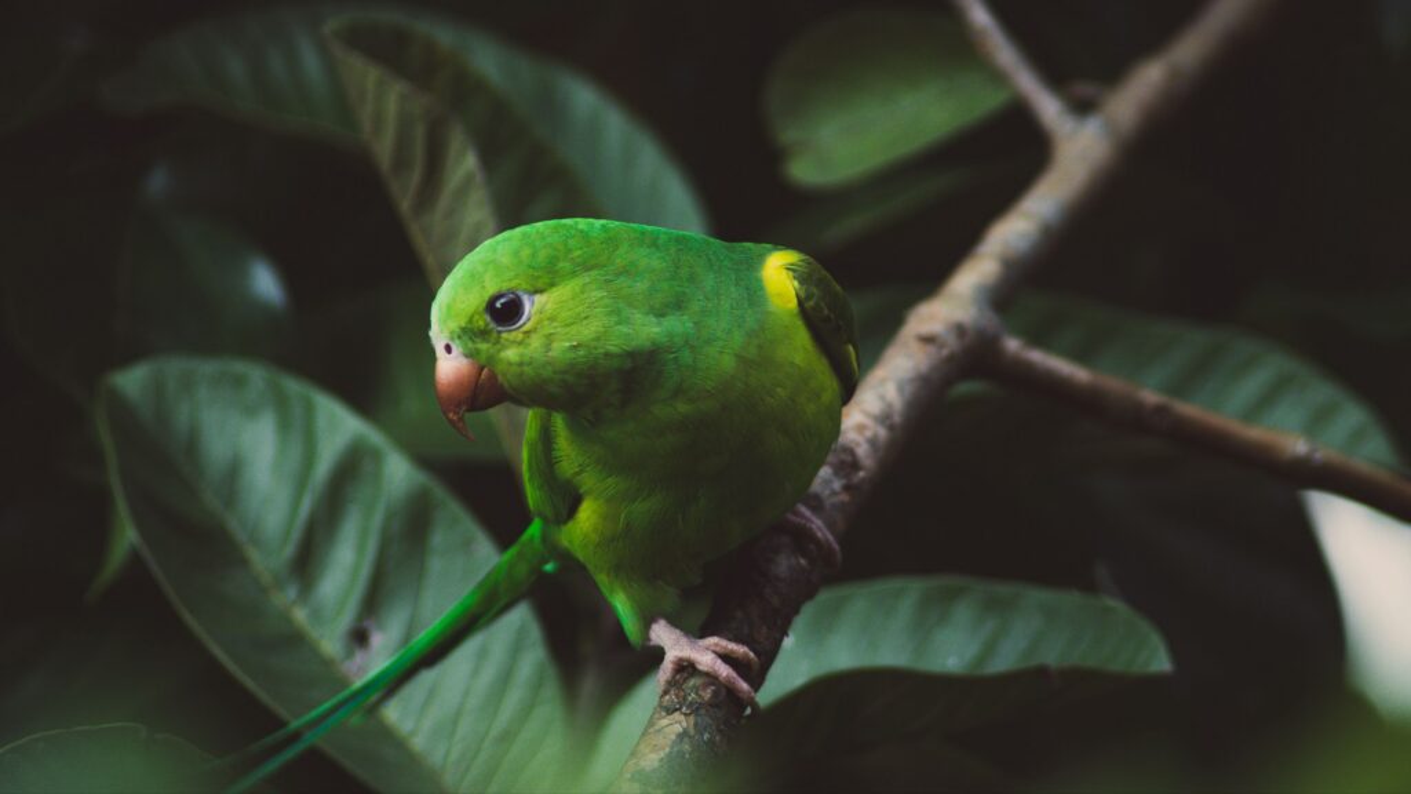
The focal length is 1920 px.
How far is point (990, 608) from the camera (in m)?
0.391
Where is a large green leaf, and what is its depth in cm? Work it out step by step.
Pixel: (923, 666)
Opposite edges: (605, 725), (1148, 623)
Apparent size = sqrt((1148 - 605)^2 + (725 - 623)^2) = 552 px
True size: about 11.0 cm
Distance = focal length * true size / apparent size = 1920 * 11.0 / 552 = 38.3 cm
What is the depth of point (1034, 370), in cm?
40.8
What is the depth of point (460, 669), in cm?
39.0
